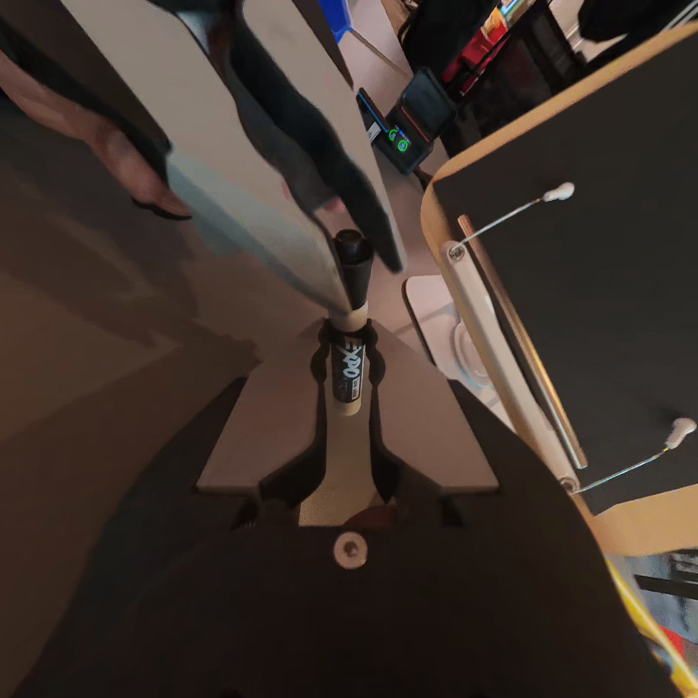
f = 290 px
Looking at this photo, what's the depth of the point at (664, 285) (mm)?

207

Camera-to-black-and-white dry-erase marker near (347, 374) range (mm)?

141

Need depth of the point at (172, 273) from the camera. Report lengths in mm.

179

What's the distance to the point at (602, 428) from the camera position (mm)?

220

